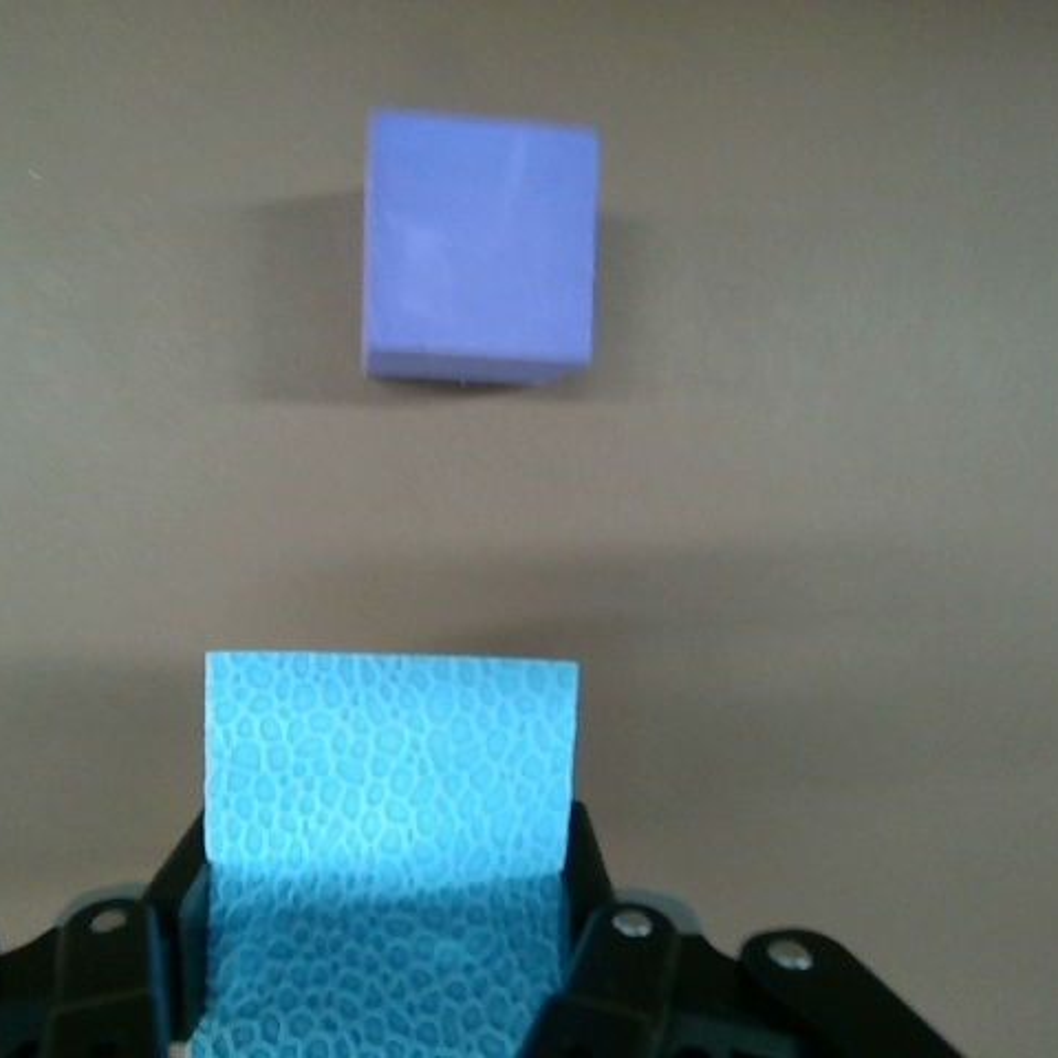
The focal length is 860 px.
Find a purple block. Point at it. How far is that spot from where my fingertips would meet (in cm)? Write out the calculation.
Where the fingertips would meet: pixel (401, 843), depth ≈ 16.4 cm
Purple block: pixel (479, 203), depth ≈ 22.1 cm
Forward = object depth − fingertip depth = 22.1 − 16.4 = 5.7 cm
Right of the fingertips ≈ 1.6 cm
Down from the fingertips ≈ -14.5 cm
Total distance = √(forward² + right² + down²) = √(5.7² + 1.6² + (-14.5)²) = 15.7 cm
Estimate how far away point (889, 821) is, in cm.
31.1
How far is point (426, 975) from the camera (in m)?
0.13
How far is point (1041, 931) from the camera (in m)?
0.32
